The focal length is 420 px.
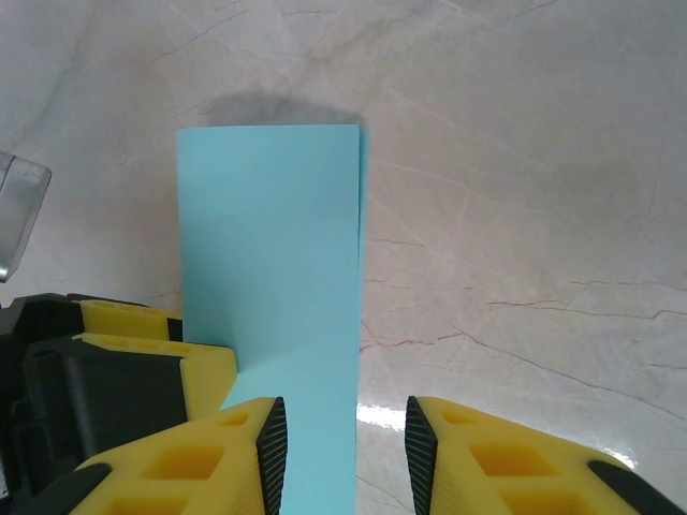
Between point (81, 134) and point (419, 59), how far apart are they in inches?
8.50

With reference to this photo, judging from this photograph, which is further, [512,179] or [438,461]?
[512,179]

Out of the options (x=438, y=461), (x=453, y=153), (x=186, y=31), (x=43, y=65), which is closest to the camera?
(x=438, y=461)

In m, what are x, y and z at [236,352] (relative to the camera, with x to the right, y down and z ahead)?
(-0.047, 0.043, 0.196)

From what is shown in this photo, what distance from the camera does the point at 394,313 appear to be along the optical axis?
0.17m

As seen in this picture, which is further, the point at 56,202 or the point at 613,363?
the point at 56,202

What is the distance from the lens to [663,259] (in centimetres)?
12.6

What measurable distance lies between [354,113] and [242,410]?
0.413 feet

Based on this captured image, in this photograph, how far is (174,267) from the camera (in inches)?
9.11

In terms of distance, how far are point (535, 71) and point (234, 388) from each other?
0.584 ft

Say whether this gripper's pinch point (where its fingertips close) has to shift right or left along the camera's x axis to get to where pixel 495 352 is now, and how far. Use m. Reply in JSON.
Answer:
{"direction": "right", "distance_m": 0.056}

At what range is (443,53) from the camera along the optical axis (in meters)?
0.15

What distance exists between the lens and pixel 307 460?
201 mm

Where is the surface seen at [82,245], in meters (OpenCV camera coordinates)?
(-0.167, -0.009, 0.272)

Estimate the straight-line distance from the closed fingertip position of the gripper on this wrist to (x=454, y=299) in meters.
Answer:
0.08

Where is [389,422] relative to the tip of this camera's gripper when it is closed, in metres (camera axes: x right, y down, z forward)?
(0.020, 0.034, 0.085)

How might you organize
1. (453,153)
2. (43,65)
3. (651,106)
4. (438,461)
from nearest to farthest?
(438,461) < (651,106) < (453,153) < (43,65)

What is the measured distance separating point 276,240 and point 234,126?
2.38 inches

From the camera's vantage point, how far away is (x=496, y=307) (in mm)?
151

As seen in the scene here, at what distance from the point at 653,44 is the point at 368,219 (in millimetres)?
104

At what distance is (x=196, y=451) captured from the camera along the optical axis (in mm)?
71

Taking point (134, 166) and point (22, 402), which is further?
point (134, 166)

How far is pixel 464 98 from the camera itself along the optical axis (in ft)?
0.49

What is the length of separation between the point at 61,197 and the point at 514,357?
28.8 centimetres

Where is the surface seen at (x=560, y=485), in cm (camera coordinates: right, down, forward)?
(3.1, 3.1, 5.7)

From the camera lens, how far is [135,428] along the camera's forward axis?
144 mm

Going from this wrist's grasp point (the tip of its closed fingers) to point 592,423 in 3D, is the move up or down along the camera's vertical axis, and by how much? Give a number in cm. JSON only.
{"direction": "down", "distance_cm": 2.0}
